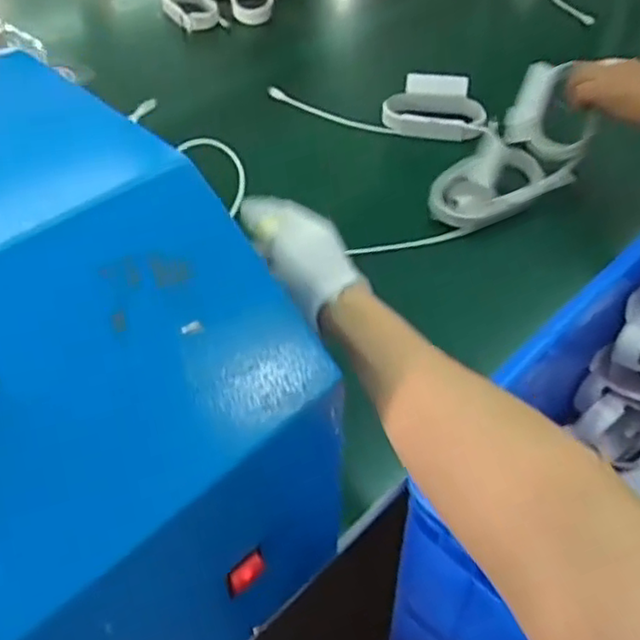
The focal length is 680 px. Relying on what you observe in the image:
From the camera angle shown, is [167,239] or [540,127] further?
[540,127]

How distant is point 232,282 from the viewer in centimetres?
33.5

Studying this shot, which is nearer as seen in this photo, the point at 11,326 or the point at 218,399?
the point at 11,326

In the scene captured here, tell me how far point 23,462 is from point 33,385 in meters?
0.032

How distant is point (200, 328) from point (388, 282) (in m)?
0.459

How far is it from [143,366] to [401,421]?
0.572ft

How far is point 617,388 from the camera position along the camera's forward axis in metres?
0.764

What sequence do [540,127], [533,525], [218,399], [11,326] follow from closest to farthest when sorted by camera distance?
1. [11,326]
2. [218,399]
3. [533,525]
4. [540,127]

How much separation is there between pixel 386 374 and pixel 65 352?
206mm

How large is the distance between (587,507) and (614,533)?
0.017 meters

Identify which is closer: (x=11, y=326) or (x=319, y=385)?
(x=11, y=326)

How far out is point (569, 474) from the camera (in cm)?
35.7

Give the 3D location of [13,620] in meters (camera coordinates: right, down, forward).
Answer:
(-0.121, 0.119, 0.270)

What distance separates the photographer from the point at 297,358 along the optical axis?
0.338 meters

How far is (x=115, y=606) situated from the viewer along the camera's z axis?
0.302 m

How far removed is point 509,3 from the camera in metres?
1.329

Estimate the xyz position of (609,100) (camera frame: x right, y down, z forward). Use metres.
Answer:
(0.324, -0.246, 0.755)

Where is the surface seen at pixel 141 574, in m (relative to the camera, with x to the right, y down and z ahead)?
(-0.080, 0.113, 0.306)

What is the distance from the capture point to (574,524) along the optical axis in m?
0.346

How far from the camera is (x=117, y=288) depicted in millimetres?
312

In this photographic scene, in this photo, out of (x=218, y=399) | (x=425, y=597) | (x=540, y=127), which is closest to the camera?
(x=218, y=399)

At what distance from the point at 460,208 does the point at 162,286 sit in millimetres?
497

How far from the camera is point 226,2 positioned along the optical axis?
1.123 metres
